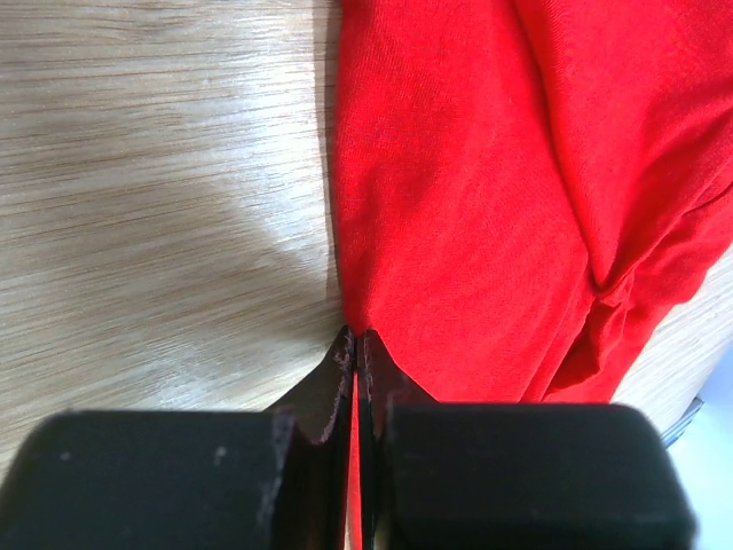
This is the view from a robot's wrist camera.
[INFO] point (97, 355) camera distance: 0.107 metres
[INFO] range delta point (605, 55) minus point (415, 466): 0.094 metres
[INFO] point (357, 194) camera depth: 0.120 metres
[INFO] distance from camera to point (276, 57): 0.095 metres
